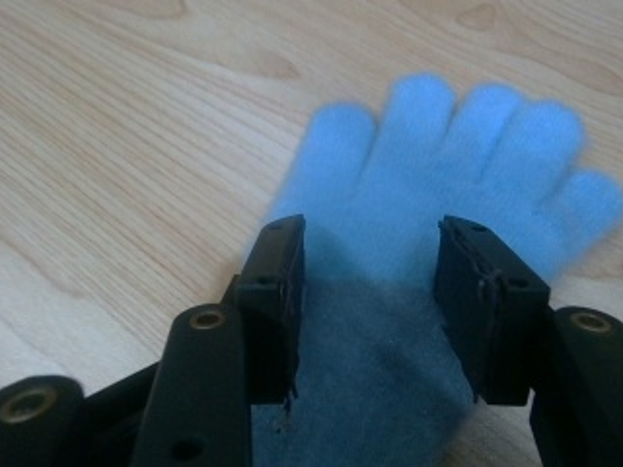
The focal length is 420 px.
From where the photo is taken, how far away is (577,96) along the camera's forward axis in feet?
0.43

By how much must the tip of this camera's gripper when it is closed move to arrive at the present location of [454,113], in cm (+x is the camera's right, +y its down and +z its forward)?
(3.0, -4.3, 1.6)

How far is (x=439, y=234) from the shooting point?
9.5 cm

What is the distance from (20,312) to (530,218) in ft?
0.44

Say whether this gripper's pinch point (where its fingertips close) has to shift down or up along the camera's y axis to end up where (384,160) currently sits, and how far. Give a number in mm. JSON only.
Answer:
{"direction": "up", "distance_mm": 27}

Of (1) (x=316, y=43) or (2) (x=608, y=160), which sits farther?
(1) (x=316, y=43)

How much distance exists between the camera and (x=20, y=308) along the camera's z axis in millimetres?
119

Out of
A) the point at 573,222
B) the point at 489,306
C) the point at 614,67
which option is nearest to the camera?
the point at 489,306

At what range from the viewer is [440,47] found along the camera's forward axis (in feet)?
0.47

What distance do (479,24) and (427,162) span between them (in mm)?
76

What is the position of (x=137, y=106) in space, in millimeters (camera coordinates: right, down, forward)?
(-57, -42, 141)

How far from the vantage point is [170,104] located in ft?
0.46

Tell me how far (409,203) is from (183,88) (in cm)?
8.9

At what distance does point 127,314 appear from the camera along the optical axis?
4.57 inches

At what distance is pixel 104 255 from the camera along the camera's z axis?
0.402ft

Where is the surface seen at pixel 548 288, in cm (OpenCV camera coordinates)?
(3.9, 0.9, 6.7)

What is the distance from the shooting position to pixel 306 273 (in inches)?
3.74

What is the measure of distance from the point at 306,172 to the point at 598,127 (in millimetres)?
93

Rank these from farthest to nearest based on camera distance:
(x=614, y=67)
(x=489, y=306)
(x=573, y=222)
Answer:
(x=614, y=67) → (x=573, y=222) → (x=489, y=306)

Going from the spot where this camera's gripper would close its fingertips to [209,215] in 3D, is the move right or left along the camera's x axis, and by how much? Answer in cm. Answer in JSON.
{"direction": "left", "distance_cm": 4.4}

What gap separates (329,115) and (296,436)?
0.09 meters

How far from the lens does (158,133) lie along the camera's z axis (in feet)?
0.45

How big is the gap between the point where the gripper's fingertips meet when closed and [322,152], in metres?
0.03

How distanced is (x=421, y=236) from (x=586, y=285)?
0.175 ft

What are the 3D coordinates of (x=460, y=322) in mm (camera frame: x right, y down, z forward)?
(29, 17, 82)

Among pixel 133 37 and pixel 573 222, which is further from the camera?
pixel 133 37
